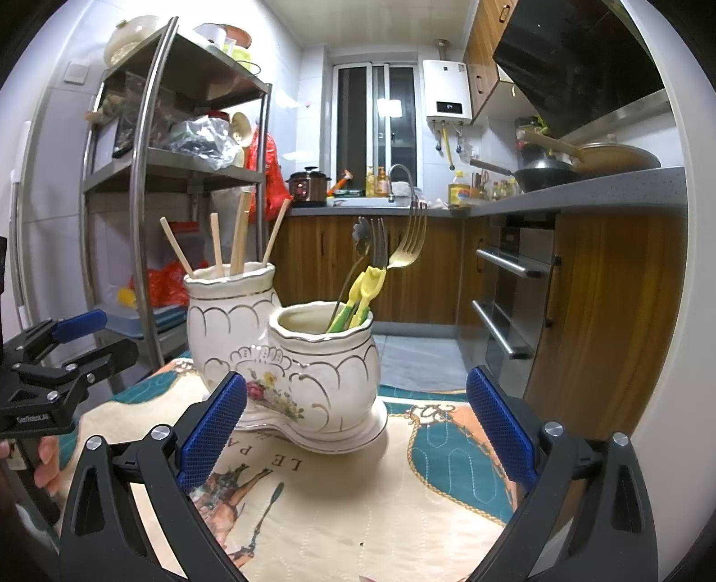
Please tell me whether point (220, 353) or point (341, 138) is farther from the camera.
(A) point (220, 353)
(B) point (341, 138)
B
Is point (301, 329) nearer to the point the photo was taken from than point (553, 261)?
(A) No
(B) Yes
B
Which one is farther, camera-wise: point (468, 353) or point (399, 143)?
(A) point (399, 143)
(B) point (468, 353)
A
